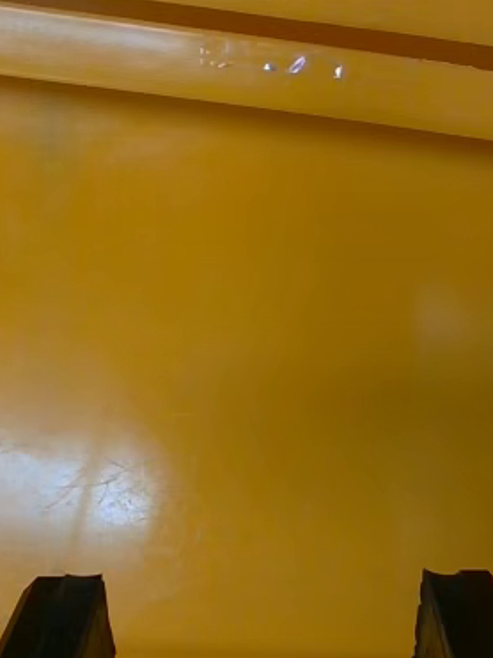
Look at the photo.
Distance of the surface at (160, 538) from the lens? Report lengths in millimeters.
approximately 277 mm

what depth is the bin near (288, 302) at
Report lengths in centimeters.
approximately 23.7 cm

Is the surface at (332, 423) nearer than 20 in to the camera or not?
yep

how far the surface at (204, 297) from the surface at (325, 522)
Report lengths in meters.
approximately 0.104 m

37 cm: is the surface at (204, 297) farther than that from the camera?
nope

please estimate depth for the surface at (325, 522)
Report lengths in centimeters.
approximately 27.5 cm

